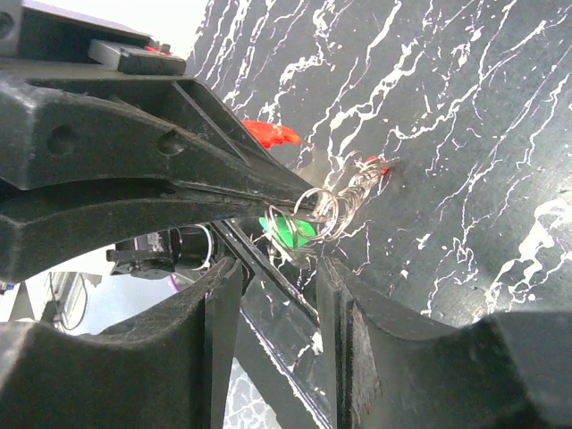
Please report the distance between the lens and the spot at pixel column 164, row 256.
0.404 metres

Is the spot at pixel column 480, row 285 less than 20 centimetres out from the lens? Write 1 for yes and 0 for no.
0

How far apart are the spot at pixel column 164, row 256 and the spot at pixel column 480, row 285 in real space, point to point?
0.322 metres

